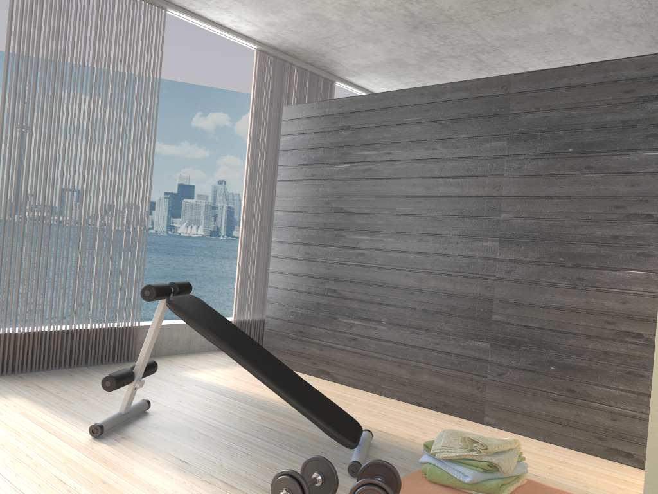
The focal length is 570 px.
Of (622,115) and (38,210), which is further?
(38,210)

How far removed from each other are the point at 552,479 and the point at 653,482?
0.63 m

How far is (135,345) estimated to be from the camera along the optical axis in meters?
4.46

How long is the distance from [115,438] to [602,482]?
2.32 metres

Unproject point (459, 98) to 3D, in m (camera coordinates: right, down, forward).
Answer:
(0.84, -0.97, 3.70)

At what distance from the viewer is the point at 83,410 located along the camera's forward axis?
310 cm

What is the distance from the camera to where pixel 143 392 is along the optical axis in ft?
11.6

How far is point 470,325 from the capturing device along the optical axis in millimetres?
3556

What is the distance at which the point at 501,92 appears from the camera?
3.51 metres

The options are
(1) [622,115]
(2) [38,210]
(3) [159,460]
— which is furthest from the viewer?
(2) [38,210]

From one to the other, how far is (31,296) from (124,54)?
72.4 inches

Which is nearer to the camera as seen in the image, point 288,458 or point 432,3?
point 288,458

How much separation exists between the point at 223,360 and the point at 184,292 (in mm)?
1812

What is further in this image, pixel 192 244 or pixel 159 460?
pixel 192 244

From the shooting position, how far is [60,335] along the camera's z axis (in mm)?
3929

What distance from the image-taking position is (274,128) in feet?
17.5

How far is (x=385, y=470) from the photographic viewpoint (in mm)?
2221

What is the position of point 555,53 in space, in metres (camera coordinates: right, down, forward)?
(1.89, -1.61, 4.75)

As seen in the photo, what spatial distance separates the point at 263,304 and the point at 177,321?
0.85 m

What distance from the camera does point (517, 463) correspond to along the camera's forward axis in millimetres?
2529

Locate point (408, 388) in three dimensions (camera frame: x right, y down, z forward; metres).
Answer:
(0.53, 0.95, 3.82)

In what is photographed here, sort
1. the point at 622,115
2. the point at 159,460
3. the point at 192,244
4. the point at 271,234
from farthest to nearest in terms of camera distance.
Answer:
the point at 192,244 > the point at 271,234 > the point at 622,115 > the point at 159,460

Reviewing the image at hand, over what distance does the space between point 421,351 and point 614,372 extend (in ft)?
3.87
